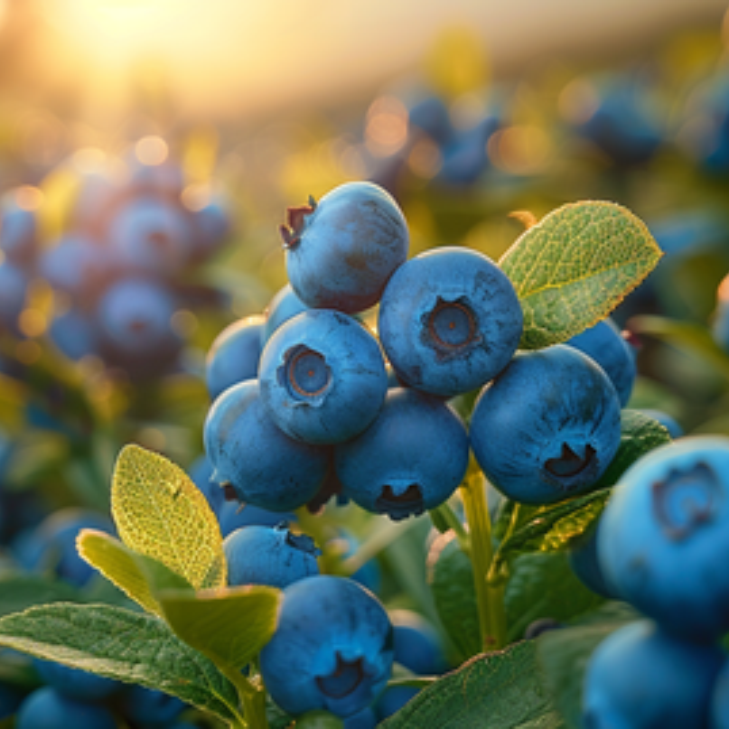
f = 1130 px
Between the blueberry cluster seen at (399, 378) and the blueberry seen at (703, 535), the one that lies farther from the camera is the blueberry cluster.
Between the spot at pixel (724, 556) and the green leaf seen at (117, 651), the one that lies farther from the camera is the green leaf seen at (117, 651).
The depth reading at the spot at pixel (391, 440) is 0.112 meters.
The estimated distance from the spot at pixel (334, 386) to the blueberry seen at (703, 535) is 0.036 meters.
